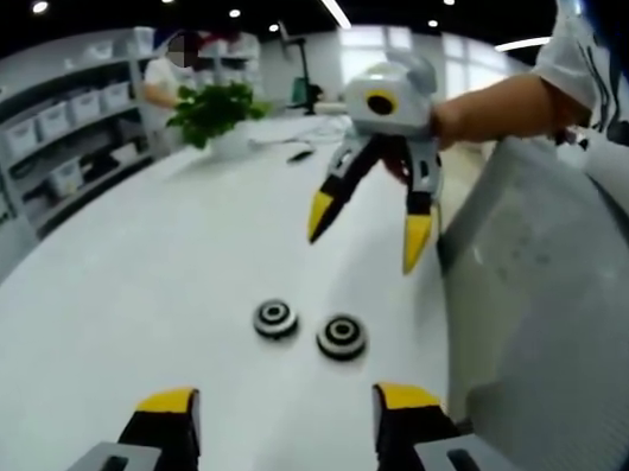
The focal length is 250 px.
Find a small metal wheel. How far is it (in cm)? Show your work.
Position in the image: (277, 322)
Endpoints: (260, 335), (289, 306)
Size in pixels = √((289 − 260)² + (335 − 306)²) = 41 px
Real size ≈ 3.8 cm
Distance = focal length × real size / size in pixels = 250 × 3.8 / 41 = 23.2 cm
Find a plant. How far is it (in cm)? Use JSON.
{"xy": [210, 112], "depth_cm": 65.2}
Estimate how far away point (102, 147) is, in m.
1.840
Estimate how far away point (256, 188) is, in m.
0.533
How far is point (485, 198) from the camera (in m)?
0.231
